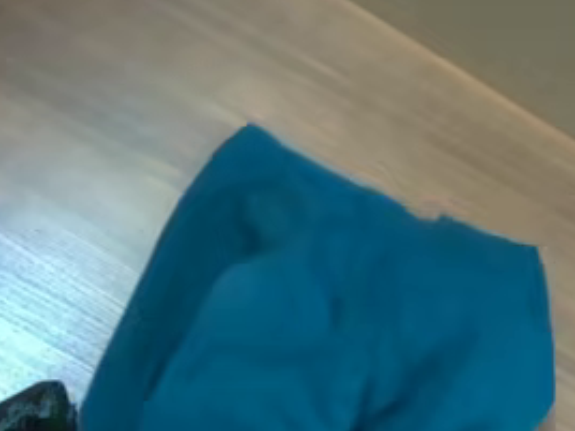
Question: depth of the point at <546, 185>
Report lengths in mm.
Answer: 618 mm

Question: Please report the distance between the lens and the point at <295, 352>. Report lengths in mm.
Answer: 490 mm

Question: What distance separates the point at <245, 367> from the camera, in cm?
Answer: 48.0 cm

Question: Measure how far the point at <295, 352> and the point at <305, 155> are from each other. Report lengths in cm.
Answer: 17.3 cm

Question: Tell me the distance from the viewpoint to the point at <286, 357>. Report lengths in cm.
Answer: 48.8 cm

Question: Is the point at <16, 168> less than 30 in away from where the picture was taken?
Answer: Yes

